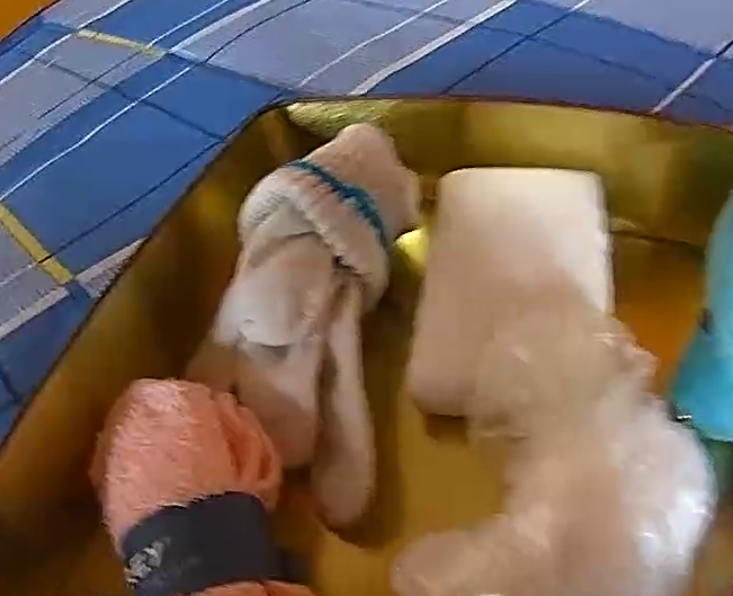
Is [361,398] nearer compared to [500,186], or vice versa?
[361,398]

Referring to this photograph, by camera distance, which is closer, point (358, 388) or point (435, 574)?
point (435, 574)

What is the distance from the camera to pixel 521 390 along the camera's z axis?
160mm

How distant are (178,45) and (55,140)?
11.0 cm

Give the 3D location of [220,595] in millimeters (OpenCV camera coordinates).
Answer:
(-32, 65, 139)

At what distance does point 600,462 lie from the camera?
0.135 meters

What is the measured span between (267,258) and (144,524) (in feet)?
0.283

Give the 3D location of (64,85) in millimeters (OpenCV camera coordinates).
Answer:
(-212, -163, 455)

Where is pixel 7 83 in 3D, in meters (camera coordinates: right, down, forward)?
(-0.286, -0.189, 0.500)

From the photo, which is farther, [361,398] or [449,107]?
[449,107]

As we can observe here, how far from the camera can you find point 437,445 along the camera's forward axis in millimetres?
198

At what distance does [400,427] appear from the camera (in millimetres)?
204

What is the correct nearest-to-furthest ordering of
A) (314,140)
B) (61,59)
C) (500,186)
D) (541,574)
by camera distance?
(541,574) < (500,186) < (314,140) < (61,59)

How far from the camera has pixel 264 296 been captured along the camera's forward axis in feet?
0.655

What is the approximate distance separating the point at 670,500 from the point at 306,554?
0.326 feet

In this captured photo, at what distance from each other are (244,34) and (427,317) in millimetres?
311

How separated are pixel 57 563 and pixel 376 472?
0.331ft

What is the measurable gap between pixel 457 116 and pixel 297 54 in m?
0.187

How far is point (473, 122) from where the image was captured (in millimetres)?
240

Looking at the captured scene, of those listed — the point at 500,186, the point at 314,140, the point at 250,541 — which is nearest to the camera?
the point at 250,541

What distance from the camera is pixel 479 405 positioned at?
17.2cm

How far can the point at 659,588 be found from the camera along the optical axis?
0.424ft

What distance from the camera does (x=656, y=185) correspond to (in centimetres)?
22.5
